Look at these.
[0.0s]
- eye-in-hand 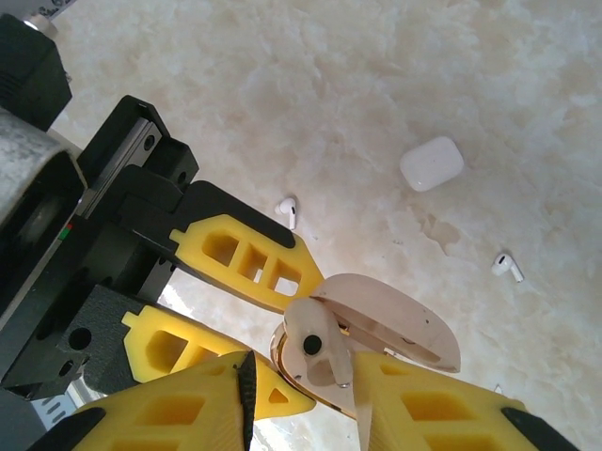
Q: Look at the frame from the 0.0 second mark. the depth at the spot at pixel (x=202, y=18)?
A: Roughly 44.8 centimeters.
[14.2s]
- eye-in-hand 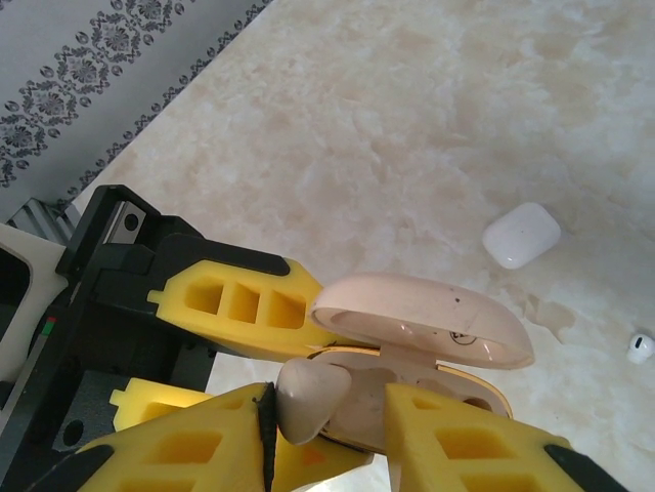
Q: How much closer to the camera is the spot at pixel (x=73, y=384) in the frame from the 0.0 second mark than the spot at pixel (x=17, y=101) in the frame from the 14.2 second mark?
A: 9.3 centimeters.
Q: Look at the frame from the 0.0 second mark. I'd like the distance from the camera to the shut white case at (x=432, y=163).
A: Roughly 36.9 centimeters.
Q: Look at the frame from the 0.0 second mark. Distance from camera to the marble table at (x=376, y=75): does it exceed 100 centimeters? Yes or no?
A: No.
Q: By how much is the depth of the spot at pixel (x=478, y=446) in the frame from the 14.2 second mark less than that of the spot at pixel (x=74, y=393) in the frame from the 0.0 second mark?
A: 32.2 centimeters.
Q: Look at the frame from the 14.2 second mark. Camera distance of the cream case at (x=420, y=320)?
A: Roughly 8.7 centimeters.
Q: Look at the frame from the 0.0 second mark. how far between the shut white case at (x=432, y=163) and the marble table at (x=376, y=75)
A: Roughly 12.3 centimeters.
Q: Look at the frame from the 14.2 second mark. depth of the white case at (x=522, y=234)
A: Roughly 34.0 centimeters.
